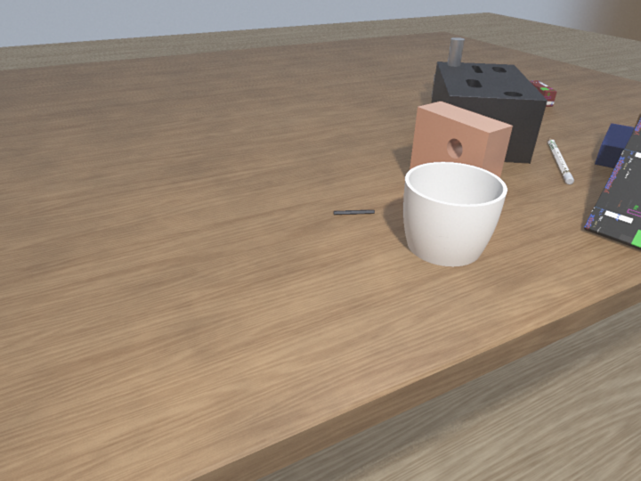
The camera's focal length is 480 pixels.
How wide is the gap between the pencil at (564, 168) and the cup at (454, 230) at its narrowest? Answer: Roughly 0.168 m
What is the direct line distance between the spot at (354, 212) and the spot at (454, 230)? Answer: Roughly 0.121 m
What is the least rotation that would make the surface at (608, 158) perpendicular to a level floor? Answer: Roughly 0 degrees
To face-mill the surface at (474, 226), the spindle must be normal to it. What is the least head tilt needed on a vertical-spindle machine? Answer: Roughly 86 degrees
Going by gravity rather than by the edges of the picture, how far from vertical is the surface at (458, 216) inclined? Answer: Roughly 1 degree
